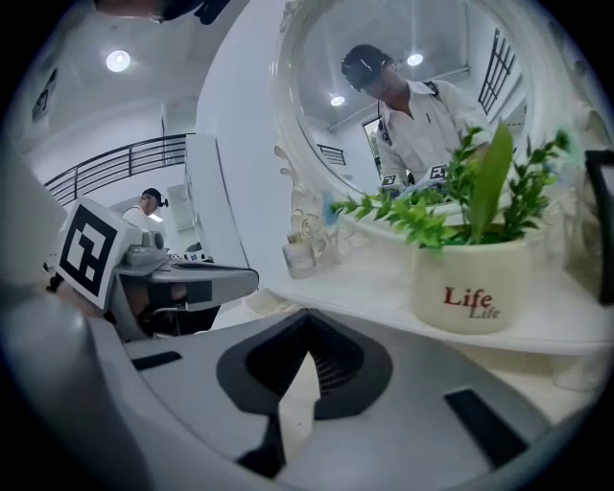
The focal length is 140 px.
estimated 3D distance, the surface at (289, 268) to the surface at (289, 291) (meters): 0.056
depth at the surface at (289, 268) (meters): 0.313
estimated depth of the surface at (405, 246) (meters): 0.209
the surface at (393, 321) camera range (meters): 0.135
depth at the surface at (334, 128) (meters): 3.606
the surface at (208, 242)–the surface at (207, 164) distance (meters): 0.662
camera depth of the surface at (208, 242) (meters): 1.004
